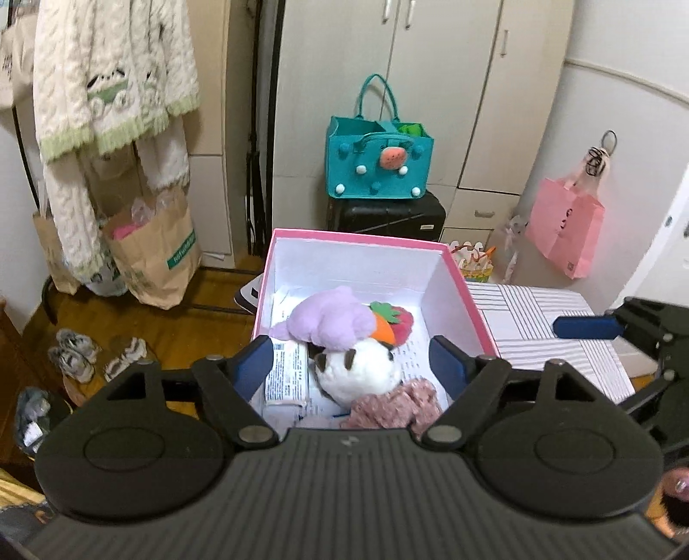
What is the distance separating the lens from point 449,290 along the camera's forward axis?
34.7 centimetres

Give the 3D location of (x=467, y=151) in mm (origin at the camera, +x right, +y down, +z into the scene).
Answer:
(438, -414, 1062)

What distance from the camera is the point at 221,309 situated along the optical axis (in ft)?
3.72

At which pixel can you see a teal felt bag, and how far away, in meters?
(379, 162), 0.826 meters

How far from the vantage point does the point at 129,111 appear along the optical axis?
561 millimetres

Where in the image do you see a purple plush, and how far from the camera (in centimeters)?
(330,321), 28.4 centimeters

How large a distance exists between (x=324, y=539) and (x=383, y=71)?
1028 millimetres

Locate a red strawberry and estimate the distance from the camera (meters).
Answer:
[403,323], 0.356 meters

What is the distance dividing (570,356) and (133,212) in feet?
3.86

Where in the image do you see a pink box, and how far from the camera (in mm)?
(358, 239), 357 mm

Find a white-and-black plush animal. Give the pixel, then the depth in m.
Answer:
(358, 371), 0.270 m

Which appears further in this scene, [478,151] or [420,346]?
[478,151]

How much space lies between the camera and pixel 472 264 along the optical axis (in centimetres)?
126.9

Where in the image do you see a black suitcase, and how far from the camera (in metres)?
[386,213], 0.913 metres

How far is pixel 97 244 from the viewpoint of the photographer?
25.07 inches

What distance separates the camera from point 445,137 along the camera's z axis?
1.01 meters

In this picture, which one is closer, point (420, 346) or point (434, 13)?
point (420, 346)

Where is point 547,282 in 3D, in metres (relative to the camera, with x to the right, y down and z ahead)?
(0.769, 0.066, 1.060)

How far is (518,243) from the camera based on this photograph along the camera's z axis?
121.8 cm

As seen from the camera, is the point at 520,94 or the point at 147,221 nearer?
the point at 147,221

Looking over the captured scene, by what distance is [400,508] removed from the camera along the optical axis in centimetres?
4.0

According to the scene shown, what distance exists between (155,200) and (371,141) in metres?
0.71

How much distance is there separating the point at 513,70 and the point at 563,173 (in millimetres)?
425
